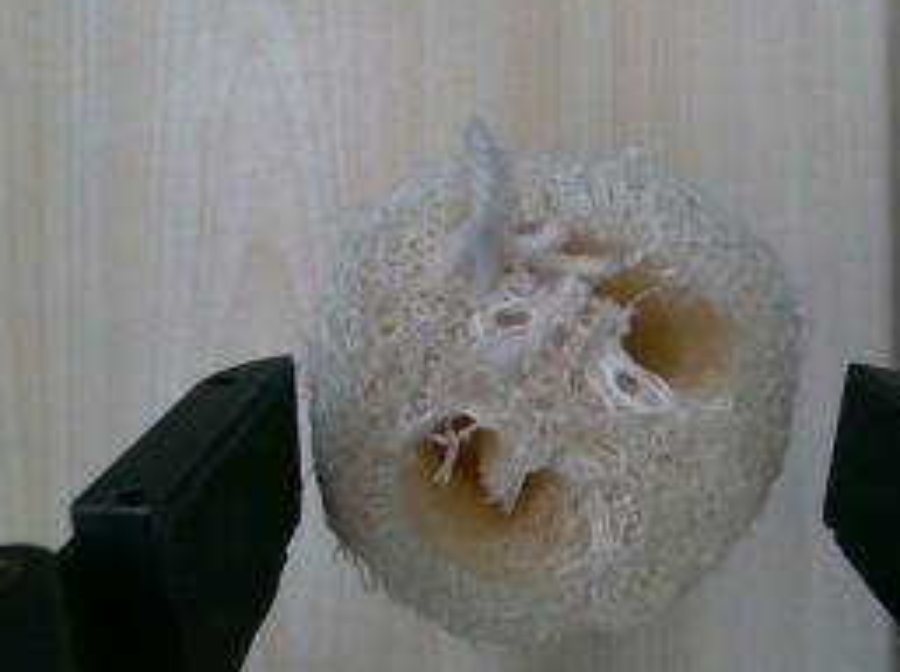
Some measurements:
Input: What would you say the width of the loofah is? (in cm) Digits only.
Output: 6
